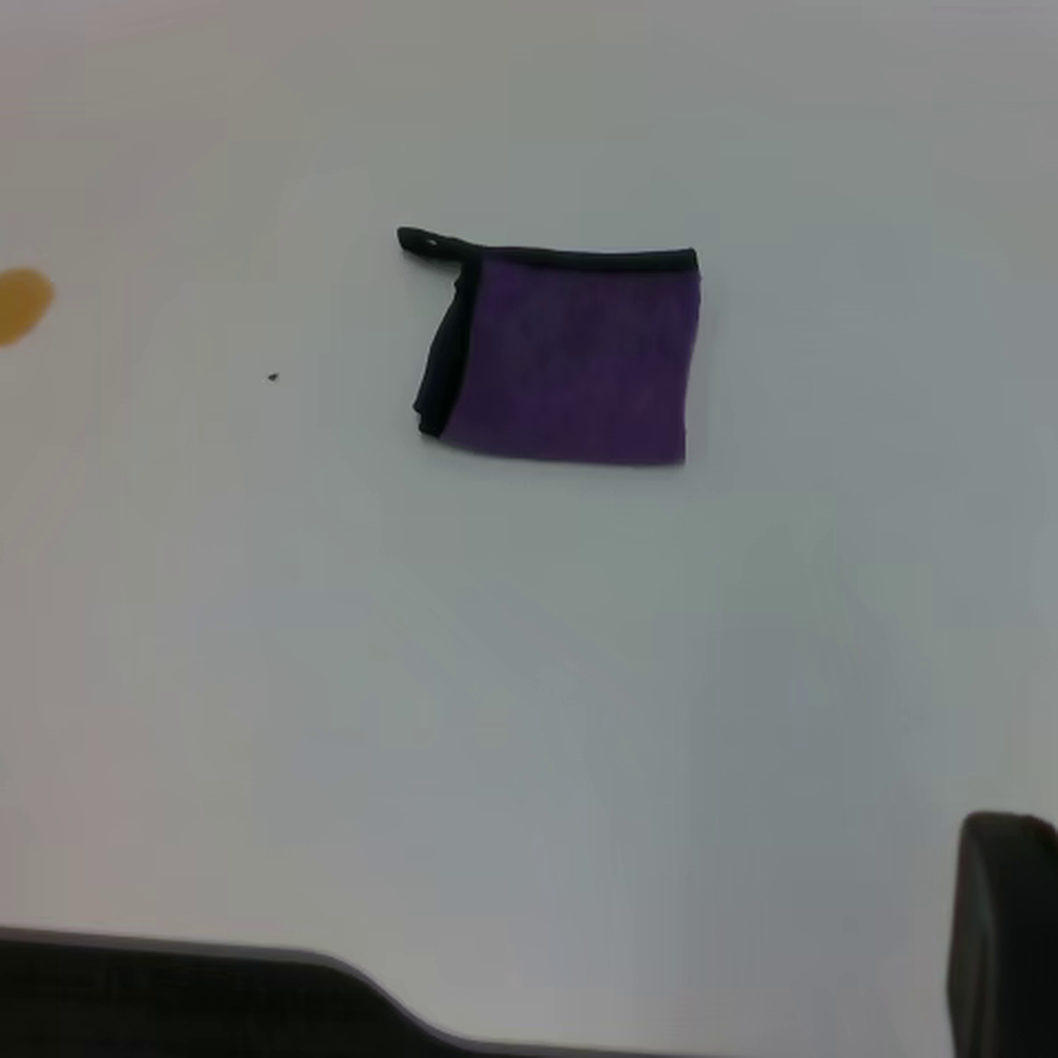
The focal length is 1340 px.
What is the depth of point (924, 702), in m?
0.507
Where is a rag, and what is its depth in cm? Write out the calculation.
Position in the image: (567, 358)
Opposite edges: (433, 341), (690, 361)
Apparent span = √((690 − 433)² + (361 − 341)²) = 258 px
True span ≈ 11.2 cm
Depth = focal length × true span ÷ apparent span = 1340 × 11.2 ÷ 258 = 58.2 cm
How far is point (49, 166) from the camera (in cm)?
63.8
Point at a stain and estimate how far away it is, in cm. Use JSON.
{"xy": [1, 305], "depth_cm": 59.6}
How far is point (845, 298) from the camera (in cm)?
60.9
